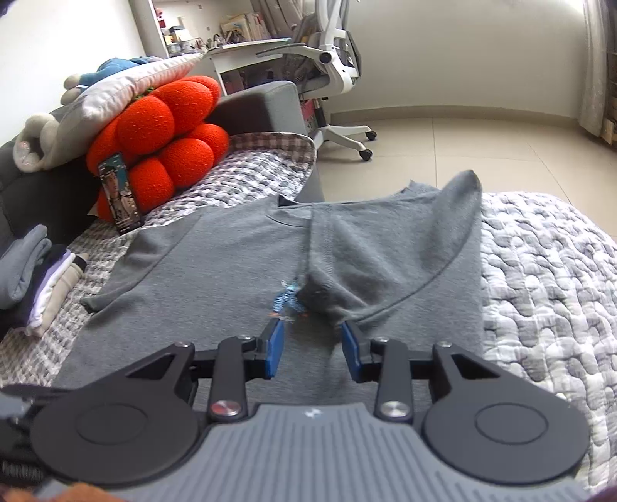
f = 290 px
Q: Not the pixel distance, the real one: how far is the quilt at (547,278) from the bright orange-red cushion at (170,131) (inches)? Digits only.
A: 25.3
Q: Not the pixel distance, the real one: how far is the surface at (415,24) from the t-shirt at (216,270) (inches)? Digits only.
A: 81.4
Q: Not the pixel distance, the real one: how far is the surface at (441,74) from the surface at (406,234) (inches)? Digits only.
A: 77.3
